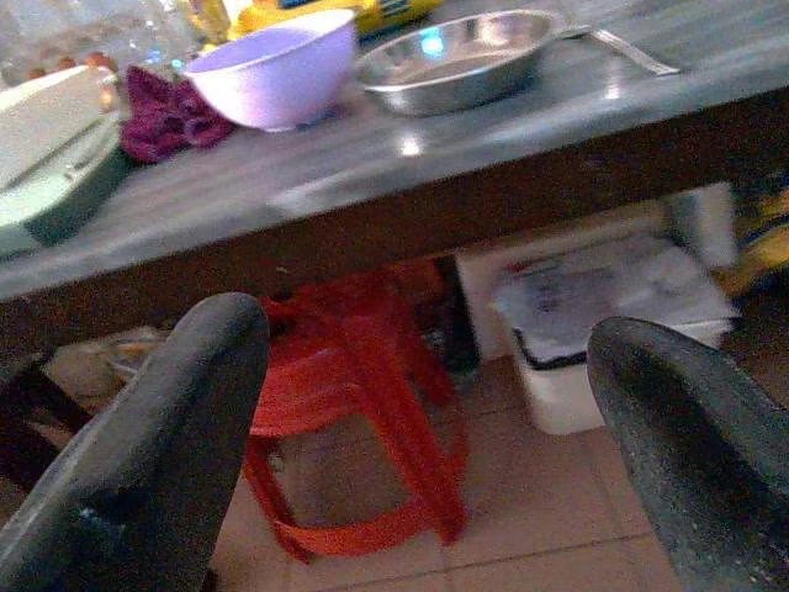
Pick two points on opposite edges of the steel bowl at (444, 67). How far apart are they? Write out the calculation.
Physical span ~ 14.3 cm
Opposite edges: (366, 90), (556, 36)
Span in the image = sqrt((556 - 366)**2 + (90 - 36)**2) = 198 px
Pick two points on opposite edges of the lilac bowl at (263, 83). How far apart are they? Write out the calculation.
Physical span ~ 12.4 cm
Opposite edges: (210, 103), (356, 50)
Span in the image = sqrt((356 - 210)**2 + (103 - 50)**2) = 155 px
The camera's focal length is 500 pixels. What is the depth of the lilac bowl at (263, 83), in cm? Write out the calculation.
Depth = focal length * physical span / span in the image = 500 * 12.4 / 155 = 40.0 cm
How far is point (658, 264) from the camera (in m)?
0.842
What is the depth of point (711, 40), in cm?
35.7
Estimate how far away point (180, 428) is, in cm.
6.4
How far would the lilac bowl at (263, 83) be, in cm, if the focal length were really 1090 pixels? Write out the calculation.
Depth = focal length * physical span / span in the image = 1090 * 12.4 / 155 = 87.2 cm
